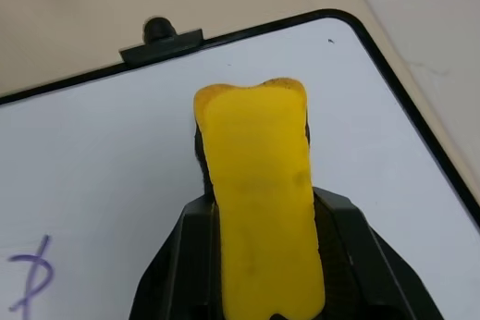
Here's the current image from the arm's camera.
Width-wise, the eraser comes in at 23 millimeters.
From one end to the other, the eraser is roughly 60 millimeters.
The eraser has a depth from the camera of 88 millimeters.
